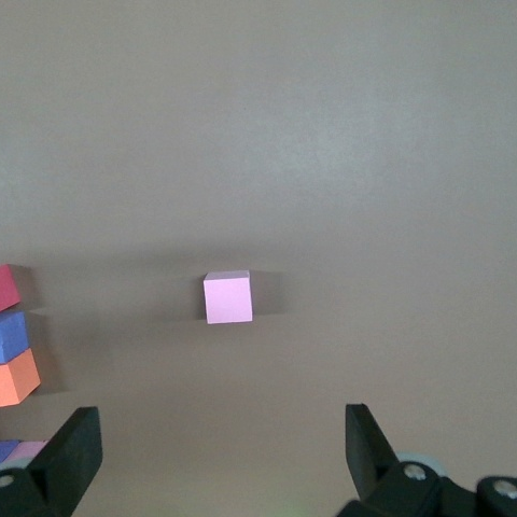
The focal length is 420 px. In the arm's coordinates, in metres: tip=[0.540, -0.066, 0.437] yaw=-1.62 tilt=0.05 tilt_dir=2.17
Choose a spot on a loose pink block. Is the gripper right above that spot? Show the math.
Loose pink block: at (228, 298)
Spot straight below the gripper: (253, 256)
Error right in the picture ≈ -0.031 m
Error up in the picture ≈ -0.047 m
Picture right, in the arm's axes = (cos(yaw), sin(yaw)) = (cos(-1.62), sin(-1.62)) = (-0.049, -0.999)
Picture up, in the arm's axes = (-sin(yaw), cos(yaw)) = (0.999, -0.049)
Move = error right · picture right + error up · picture up = -0.031 · (-0.049, -0.999) + (-0.047) · (0.999, -0.049) = (-0.045, 0.033) m
Goal = tip + move = (0.540, -0.066) + (-0.045, 0.033) = (0.495, -0.033) m
Distance to move = √((-0.045)² + 0.033²) = 0.056 m
Lined up (within 0.02 m)? 0.056 ≥ 0.02, so no
